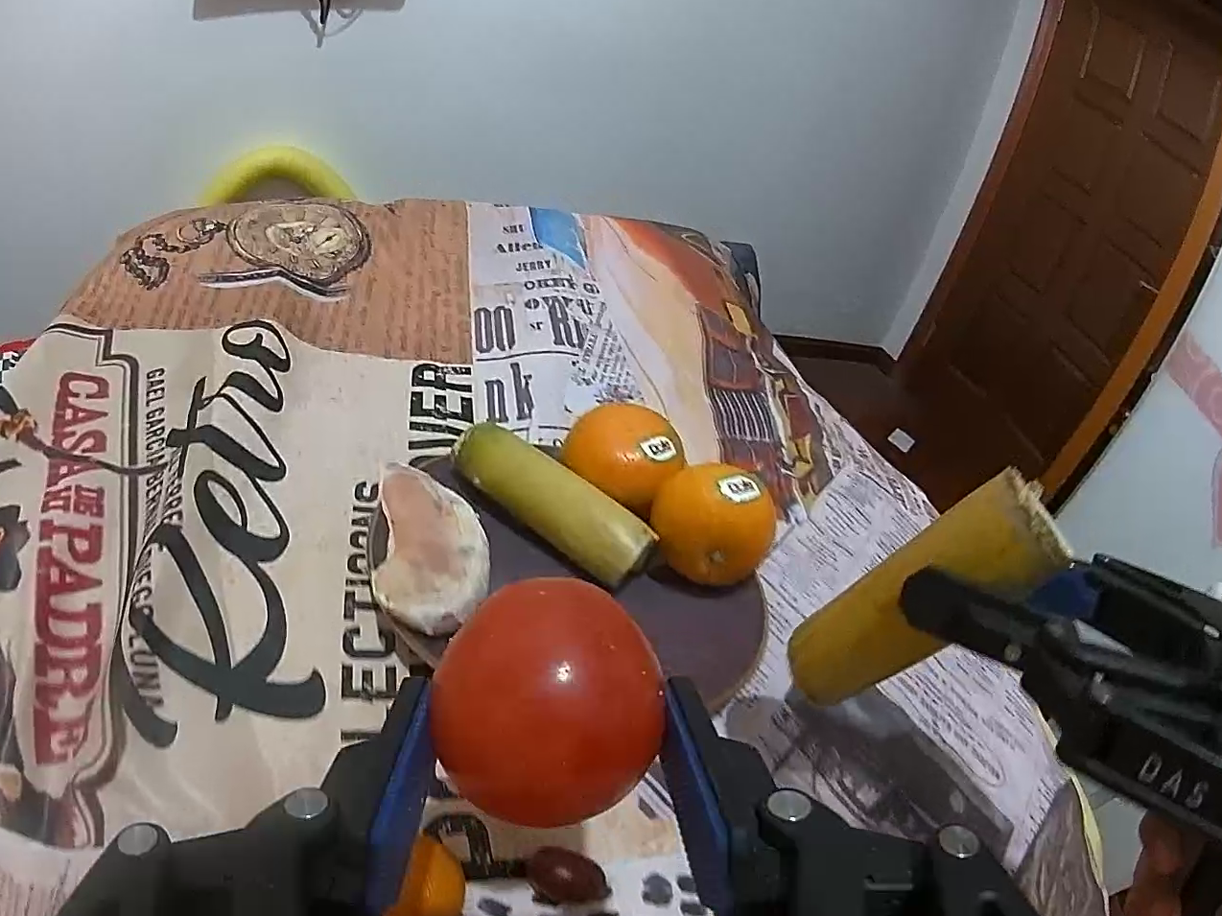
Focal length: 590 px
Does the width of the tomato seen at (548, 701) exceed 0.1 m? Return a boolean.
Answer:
false
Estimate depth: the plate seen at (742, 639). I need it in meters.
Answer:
Depth: 0.265 m.
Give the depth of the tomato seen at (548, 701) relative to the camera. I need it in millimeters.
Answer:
About 97 mm from the camera.
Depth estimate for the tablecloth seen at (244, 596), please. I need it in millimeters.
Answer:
The depth is 237 mm.
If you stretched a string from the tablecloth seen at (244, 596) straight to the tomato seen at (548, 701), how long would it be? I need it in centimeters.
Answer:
My estimate is 19.6 cm.
